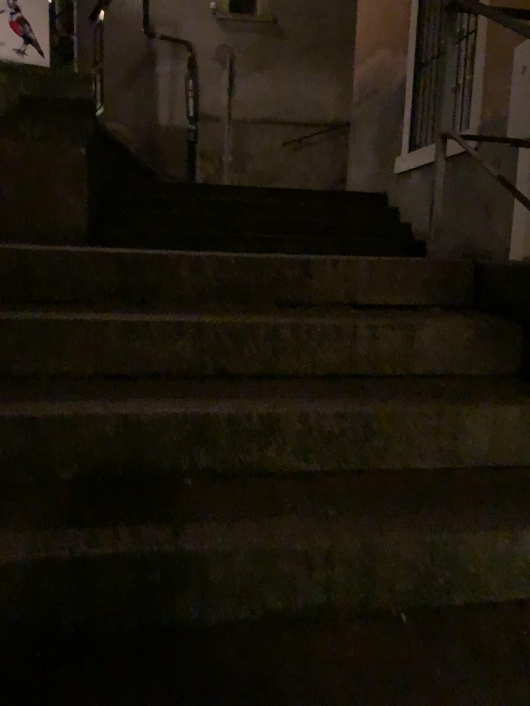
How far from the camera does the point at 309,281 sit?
6.62 ft

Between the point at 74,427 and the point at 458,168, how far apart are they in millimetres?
3716

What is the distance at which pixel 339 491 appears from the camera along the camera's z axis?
1346mm

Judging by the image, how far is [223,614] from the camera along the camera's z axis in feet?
3.65

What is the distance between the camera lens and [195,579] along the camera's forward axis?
109 centimetres

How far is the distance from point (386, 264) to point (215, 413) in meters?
1.03

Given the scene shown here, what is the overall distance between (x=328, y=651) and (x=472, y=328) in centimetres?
111

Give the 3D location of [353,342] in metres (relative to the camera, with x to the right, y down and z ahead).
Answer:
(0.26, -0.01, 1.71)

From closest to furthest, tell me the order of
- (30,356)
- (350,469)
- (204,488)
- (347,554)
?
1. (347,554)
2. (204,488)
3. (350,469)
4. (30,356)

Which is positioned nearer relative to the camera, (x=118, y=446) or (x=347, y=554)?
(x=347, y=554)

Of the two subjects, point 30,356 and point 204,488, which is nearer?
point 204,488

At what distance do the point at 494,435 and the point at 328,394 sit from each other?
0.44 metres

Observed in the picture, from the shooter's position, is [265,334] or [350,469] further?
[265,334]

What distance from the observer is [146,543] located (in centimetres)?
108

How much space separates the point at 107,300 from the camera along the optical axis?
5.94ft

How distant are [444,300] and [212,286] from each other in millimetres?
813

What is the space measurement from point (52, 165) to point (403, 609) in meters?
2.85

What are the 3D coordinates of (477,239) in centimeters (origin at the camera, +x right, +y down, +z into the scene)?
(144, -71, 395)

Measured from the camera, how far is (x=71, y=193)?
10.6ft

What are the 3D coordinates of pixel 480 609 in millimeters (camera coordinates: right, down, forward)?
(452, 552, 1222)

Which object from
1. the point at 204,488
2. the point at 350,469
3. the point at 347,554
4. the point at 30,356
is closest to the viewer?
the point at 347,554

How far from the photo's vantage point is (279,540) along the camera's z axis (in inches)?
43.9

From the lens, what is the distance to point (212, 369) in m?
1.65
